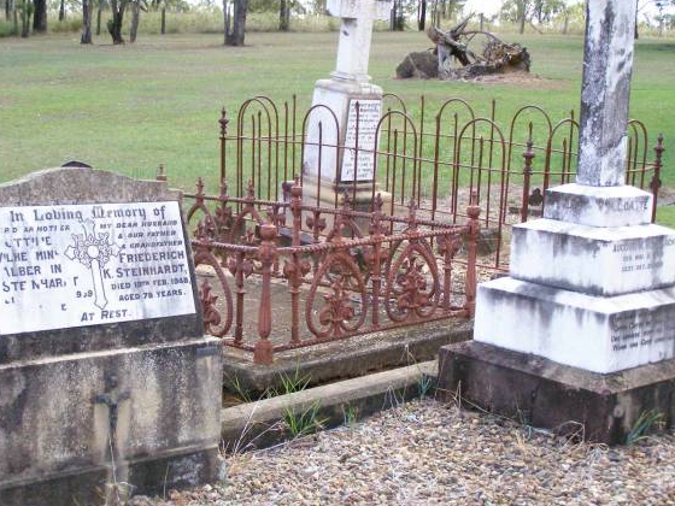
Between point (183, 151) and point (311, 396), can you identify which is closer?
point (311, 396)

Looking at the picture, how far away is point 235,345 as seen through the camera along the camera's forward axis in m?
6.43

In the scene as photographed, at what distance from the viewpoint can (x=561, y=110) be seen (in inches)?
918

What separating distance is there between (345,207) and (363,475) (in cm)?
470

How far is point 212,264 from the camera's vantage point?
20.2 ft

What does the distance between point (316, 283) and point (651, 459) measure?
2.07m

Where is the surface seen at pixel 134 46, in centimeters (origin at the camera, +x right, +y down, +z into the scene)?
(-860, -876, 4570)

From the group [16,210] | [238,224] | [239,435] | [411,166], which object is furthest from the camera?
[411,166]

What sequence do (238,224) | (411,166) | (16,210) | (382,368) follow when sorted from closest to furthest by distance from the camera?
(16,210)
(382,368)
(238,224)
(411,166)

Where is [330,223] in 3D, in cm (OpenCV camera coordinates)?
(-7, -29, 1067)

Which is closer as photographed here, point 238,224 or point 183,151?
point 238,224

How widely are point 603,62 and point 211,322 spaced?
8.89 feet

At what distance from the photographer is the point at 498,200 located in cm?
1440

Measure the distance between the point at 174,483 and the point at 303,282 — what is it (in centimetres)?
318

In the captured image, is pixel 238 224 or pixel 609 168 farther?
pixel 238 224

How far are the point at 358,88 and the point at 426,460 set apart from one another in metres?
6.23

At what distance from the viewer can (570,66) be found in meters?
34.2

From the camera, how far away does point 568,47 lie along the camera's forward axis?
1697 inches

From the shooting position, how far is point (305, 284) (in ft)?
28.2

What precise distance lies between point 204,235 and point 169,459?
3.86 m

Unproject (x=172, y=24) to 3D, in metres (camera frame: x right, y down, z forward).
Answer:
(-9.20, -12.77, 60.31)

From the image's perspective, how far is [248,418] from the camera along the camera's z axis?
5419 millimetres

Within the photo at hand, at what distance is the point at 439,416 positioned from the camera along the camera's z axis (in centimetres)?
593
